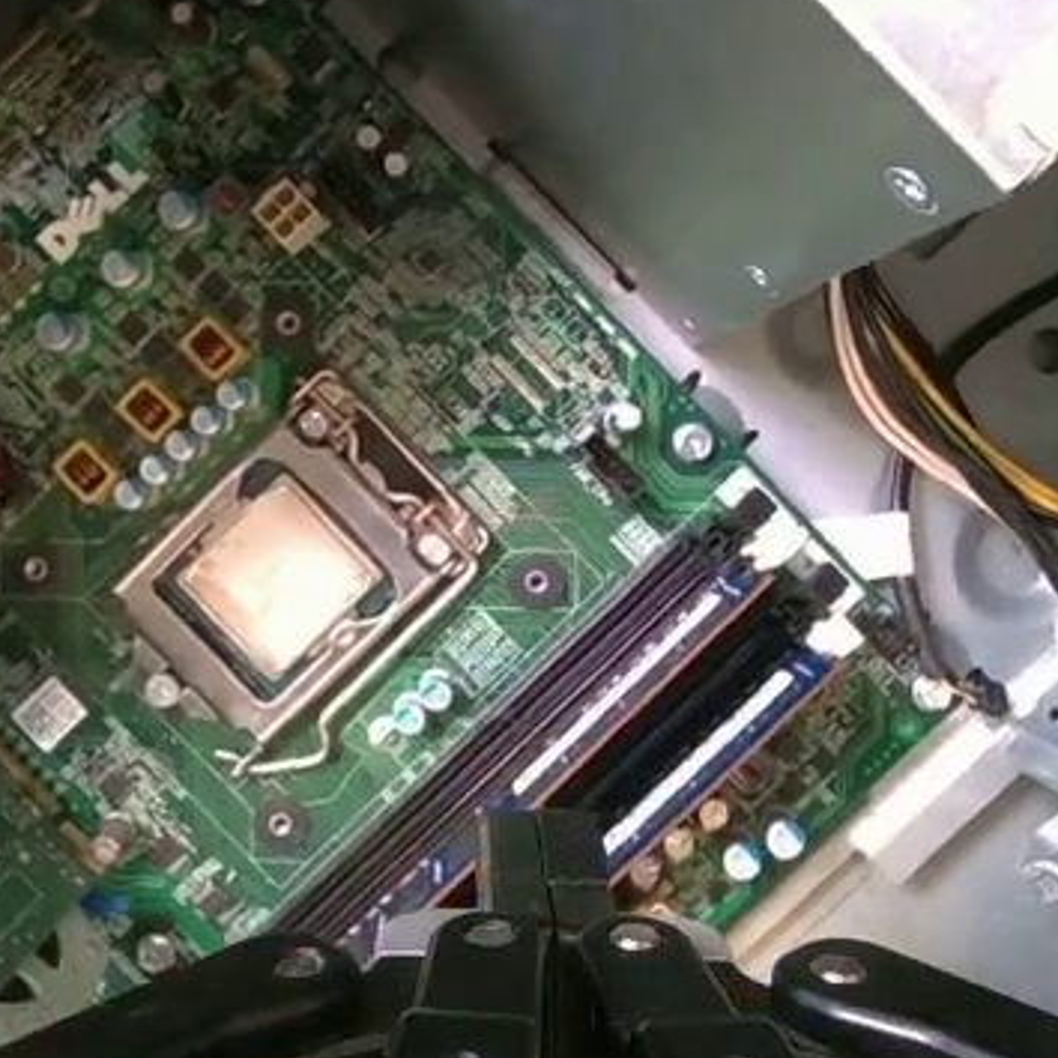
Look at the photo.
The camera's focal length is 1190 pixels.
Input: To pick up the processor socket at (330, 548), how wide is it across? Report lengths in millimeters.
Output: ~67 mm
